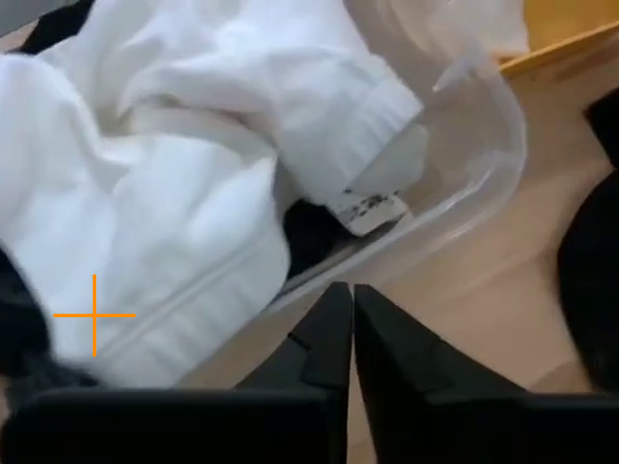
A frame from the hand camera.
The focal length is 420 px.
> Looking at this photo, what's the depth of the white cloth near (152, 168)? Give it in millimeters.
145mm.
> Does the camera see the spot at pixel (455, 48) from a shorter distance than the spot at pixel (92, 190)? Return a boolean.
False
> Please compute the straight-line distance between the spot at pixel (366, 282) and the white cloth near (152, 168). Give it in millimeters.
174mm.
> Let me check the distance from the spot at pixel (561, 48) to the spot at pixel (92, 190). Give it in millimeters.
282mm.
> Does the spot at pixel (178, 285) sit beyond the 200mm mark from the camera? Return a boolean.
False
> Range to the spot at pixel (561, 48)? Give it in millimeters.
262mm.
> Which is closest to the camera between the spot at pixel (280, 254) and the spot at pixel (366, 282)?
The spot at pixel (280, 254).
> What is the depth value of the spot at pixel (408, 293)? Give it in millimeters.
280mm.
